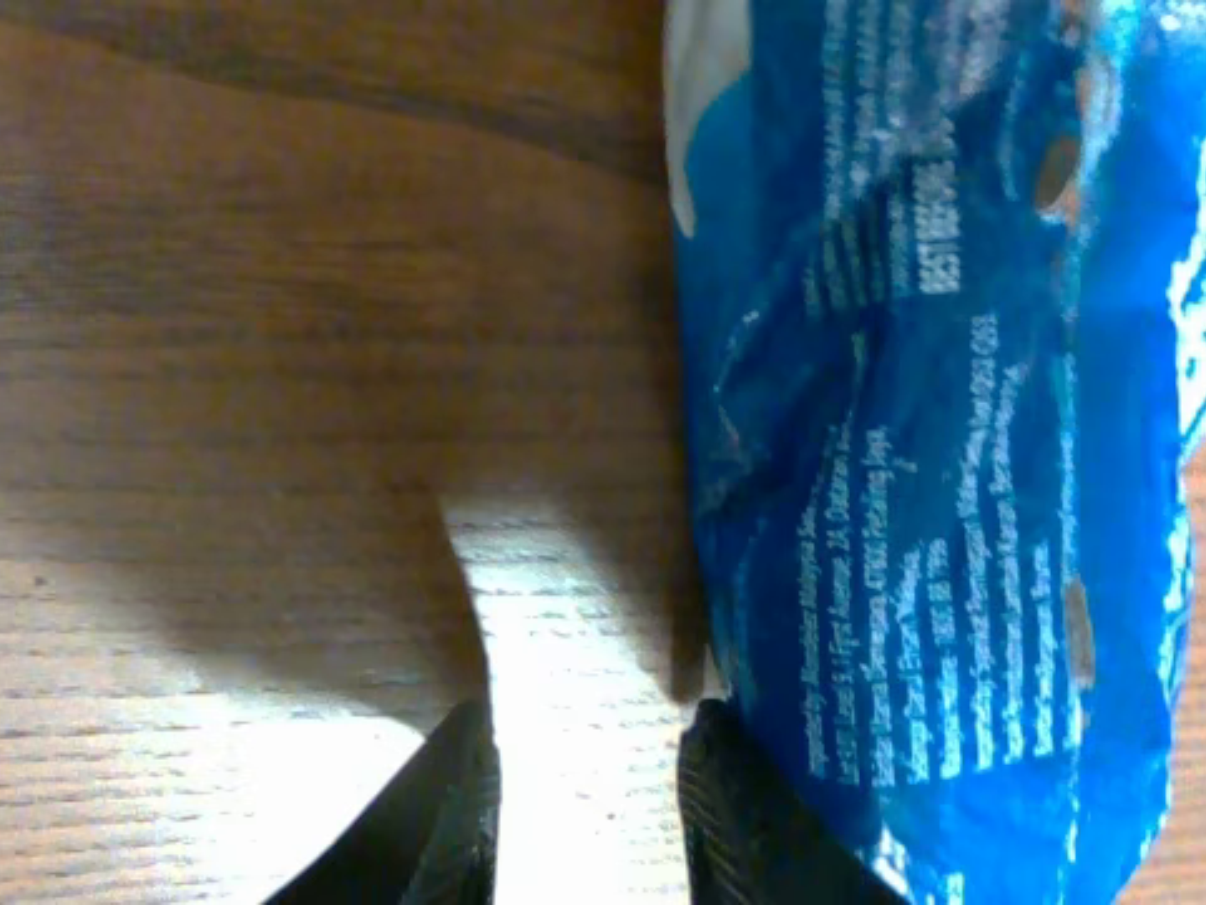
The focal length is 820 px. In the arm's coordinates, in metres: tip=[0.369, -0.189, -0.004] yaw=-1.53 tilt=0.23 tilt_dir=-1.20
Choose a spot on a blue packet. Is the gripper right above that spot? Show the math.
Blue packet: pixel (1006, 184)
Spot straight below the gripper: (571, 720)
Offset right in the picture ≈ 0.027 m
Offset up in the picture ≈ 0.064 m
Picture right, in the arm's axes = (cos(yaw), sin(yaw)) = (cos(-1.53), sin(-1.53)) = (0.041, -0.999)
Picture up, in the arm's axes = (-sin(yaw), cos(yaw)) = (0.999, 0.041)
Move = offset right · picture right + offset up · picture up = 0.027 · (0.041, -0.999) + 0.064 · (0.999, 0.041) = (0.065, -0.024) m
New position = tip + move = (0.369, -0.189) + (0.065, -0.024) = (0.434, -0.213) m
Distance to move = √(0.065² + (-0.024)²) = 0.069 m
Lined up (within 0.02 m)? 0.069 ≥ 0.02, so no
